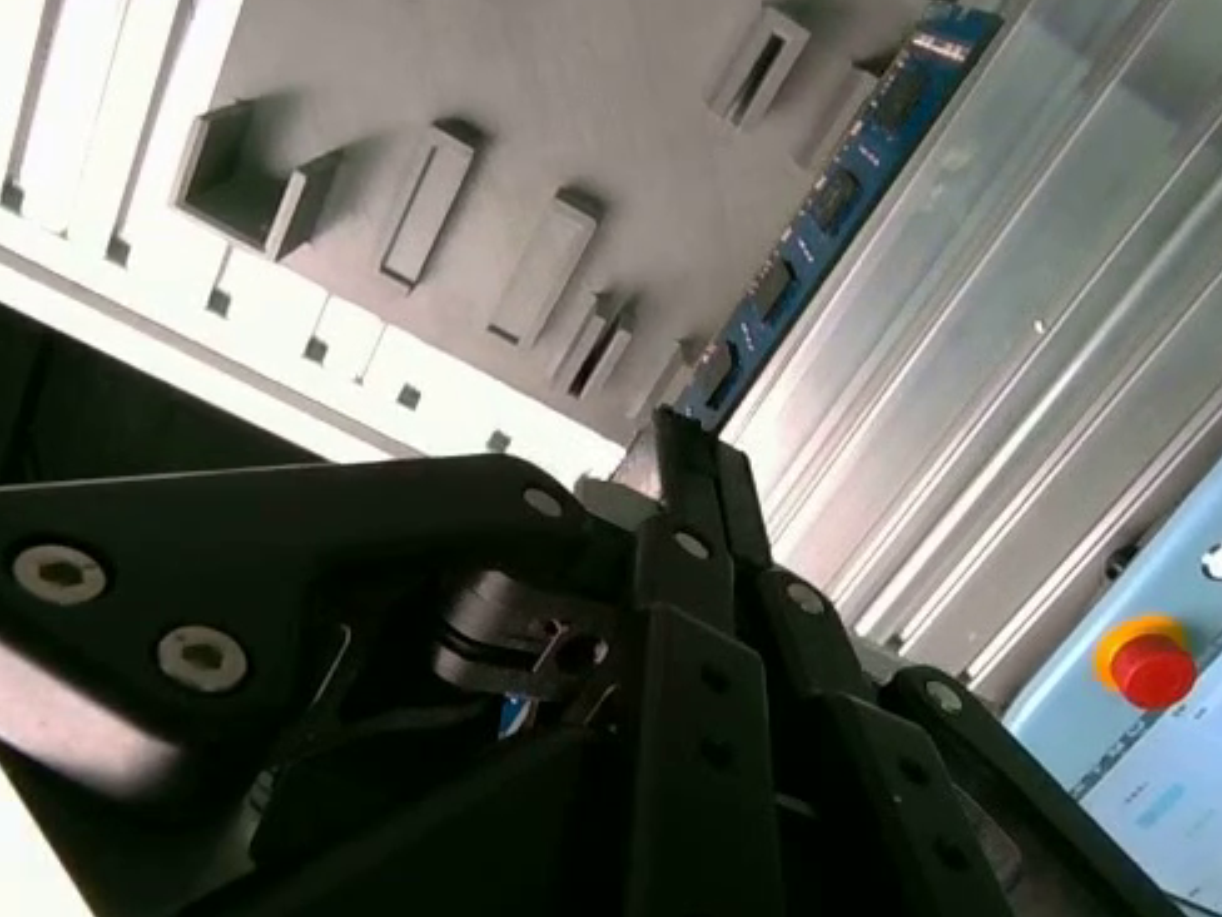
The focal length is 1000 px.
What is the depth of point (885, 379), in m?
0.385
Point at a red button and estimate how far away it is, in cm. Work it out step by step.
Pixel: (1153, 667)
Edge pixels: (1127, 697), (1180, 643)
Size in the image = sqrt((1180 - 1127)^2 + (697 - 643)^2) = 76 px
Real size: about 2.8 cm
Distance = focal length * real size / size in the image = 1000 * 2.8 / 76 = 36.8 cm
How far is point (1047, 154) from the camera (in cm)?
34.4
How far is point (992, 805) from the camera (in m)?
0.114
